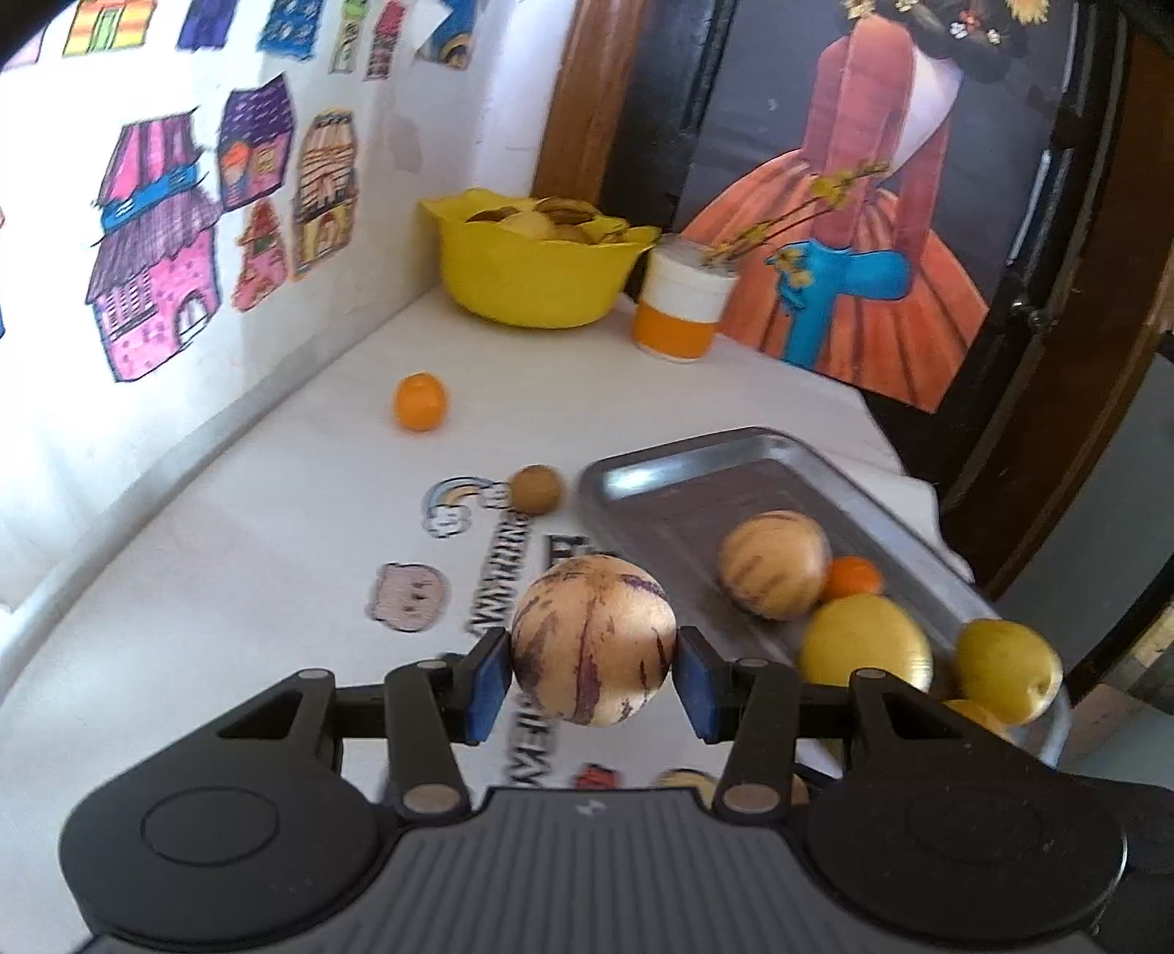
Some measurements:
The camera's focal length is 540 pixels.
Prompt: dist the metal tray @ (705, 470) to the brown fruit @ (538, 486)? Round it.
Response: 0.13 meters

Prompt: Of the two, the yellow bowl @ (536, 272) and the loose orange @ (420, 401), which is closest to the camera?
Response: The loose orange

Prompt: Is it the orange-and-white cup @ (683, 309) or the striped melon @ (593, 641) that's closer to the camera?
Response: The striped melon

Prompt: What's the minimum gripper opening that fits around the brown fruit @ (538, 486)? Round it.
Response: 0.03 meters

